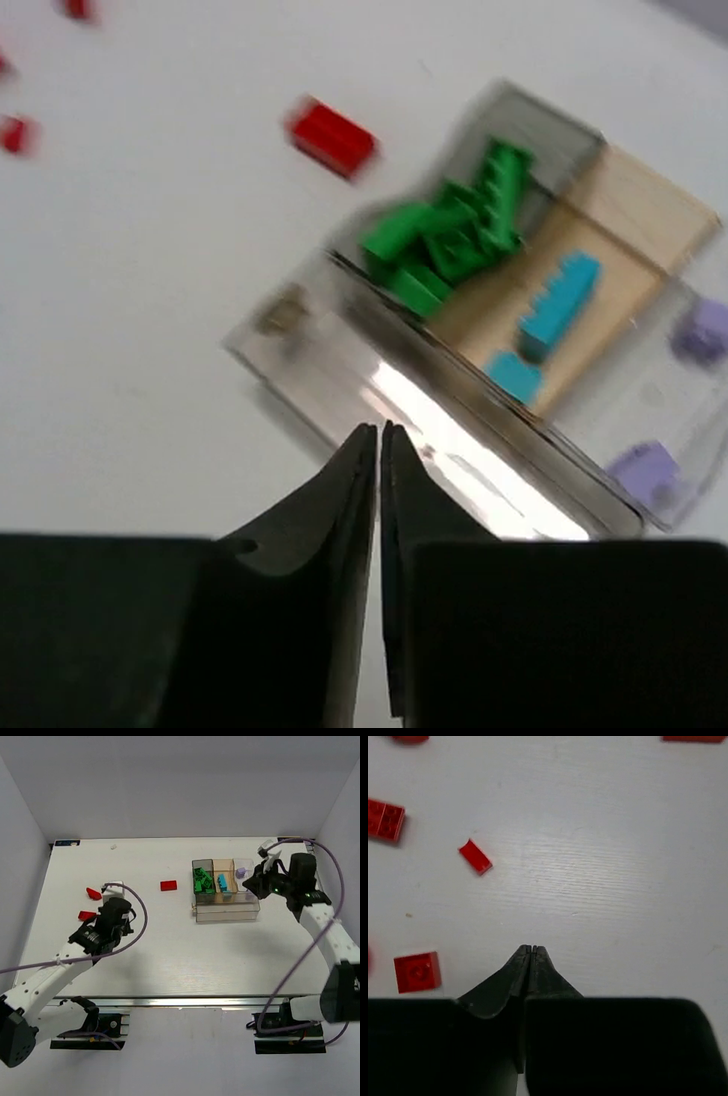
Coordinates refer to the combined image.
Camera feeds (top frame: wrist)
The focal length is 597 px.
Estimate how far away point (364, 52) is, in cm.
46.9
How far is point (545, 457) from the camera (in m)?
0.34
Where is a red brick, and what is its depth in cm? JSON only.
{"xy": [331, 136], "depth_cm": 42.0}
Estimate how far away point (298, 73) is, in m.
0.47
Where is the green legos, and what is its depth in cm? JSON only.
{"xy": [443, 236], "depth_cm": 34.9}
